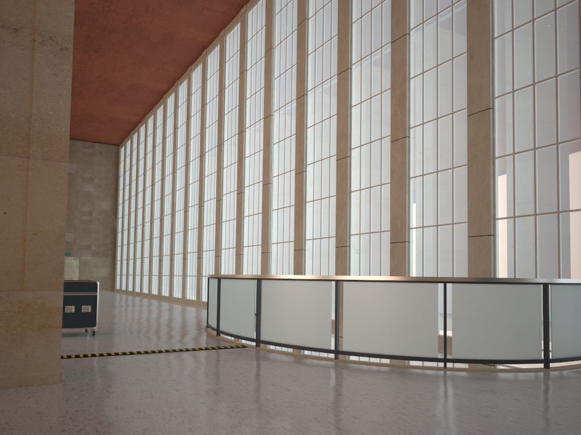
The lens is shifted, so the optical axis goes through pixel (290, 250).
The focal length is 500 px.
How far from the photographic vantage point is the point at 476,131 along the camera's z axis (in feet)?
46.5

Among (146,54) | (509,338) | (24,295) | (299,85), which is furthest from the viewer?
(146,54)

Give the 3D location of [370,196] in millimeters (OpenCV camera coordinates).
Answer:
(2937, -1962, 18367)

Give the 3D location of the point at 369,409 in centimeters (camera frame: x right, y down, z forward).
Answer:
(103, 209, 658)

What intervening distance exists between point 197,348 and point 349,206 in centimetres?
982

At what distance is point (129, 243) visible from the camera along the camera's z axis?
53.8m

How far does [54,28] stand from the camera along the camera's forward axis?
26.5ft

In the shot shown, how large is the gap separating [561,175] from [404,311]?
223 inches

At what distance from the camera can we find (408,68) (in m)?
16.8

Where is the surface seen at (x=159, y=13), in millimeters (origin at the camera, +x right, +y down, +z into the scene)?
(-7825, -14146, 29911)

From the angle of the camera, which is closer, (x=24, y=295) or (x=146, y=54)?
(x=24, y=295)

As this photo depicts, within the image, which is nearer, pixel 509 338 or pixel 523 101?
pixel 509 338

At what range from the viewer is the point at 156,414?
619cm

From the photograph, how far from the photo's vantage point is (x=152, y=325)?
56.5 ft

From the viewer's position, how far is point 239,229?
28285 millimetres

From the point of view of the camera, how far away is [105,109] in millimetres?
47532

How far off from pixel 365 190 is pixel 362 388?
465 inches

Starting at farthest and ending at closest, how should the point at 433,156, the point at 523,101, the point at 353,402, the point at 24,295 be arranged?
the point at 433,156, the point at 523,101, the point at 24,295, the point at 353,402

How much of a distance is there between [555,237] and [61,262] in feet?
35.8

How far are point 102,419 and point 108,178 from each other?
192ft

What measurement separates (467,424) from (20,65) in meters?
8.26

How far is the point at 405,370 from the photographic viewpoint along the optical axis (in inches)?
373
